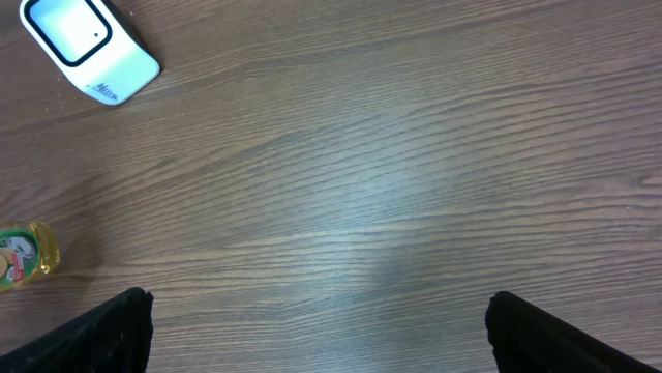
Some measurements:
The z-distance from the camera to the small bottle is 32.8 centimetres.
Centering the tool tip on the small bottle calls for a sideways translation of 29.7 centimetres left.
